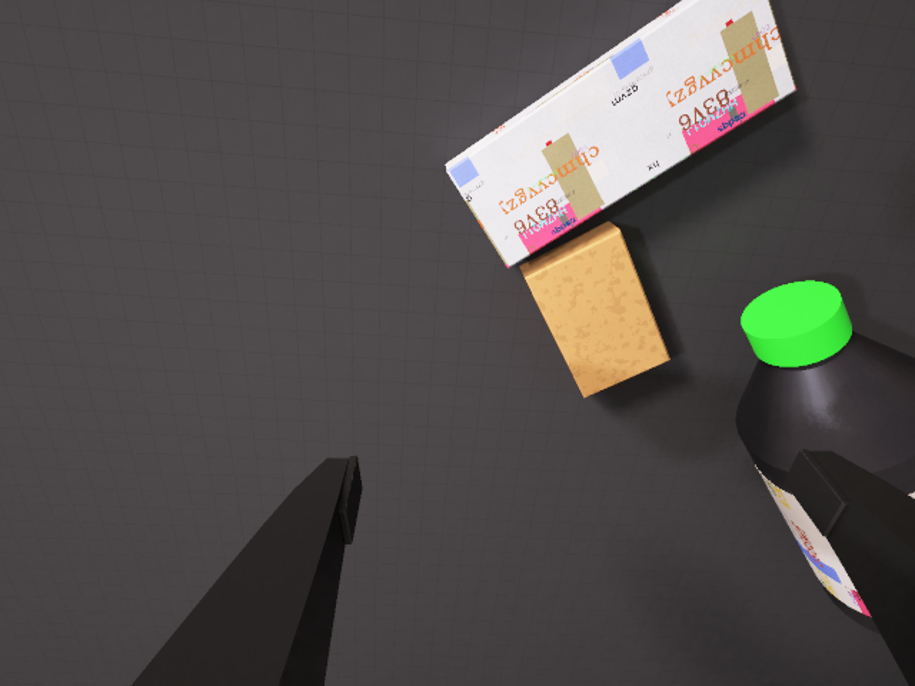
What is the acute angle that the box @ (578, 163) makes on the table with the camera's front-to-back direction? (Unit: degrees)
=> About 61°
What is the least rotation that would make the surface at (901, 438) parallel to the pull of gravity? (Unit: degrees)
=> About 57°
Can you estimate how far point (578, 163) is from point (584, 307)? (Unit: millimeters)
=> About 53 millimeters
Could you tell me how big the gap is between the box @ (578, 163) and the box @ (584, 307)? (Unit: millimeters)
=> About 7 millimeters
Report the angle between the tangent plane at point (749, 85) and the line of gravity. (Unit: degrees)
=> About 90°
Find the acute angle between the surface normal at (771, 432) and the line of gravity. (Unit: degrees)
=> About 74°
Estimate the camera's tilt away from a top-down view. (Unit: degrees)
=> About 27°
